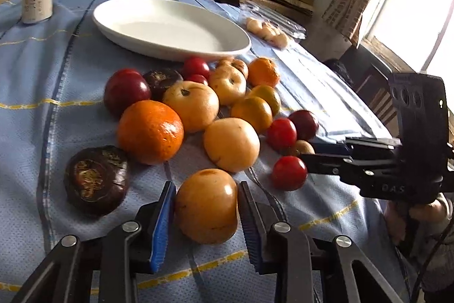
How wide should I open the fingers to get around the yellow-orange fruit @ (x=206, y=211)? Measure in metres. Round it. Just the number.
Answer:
0.03
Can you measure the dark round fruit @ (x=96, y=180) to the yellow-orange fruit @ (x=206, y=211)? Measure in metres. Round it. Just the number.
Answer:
0.06
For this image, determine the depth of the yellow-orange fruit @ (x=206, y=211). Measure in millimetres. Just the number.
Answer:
97
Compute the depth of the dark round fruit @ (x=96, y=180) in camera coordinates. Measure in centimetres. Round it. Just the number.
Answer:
11
